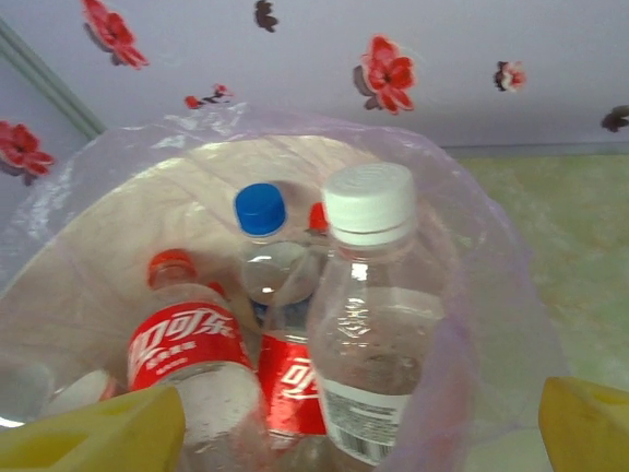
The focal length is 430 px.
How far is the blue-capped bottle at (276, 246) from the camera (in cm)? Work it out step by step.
Real span ≈ 7.6 cm
Edges: (271, 184), (282, 309)
Span in the image = sqrt((282 - 271)^2 + (309 - 184)^2) = 125 px
Depth = focal length * real span / span in the image = 430 * 7.6 / 125 = 26.1 cm
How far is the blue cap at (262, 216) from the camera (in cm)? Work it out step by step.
Real span ≈ 3.2 cm
Edges: (253, 185), (268, 234)
Span in the image = sqrt((268 - 253)^2 + (234 - 185)^2) = 51 px
Depth = focal length * real span / span in the image = 430 * 3.2 / 51 = 27.0 cm
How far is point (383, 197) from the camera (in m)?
0.139
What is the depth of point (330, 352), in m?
0.162
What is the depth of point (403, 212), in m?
0.145
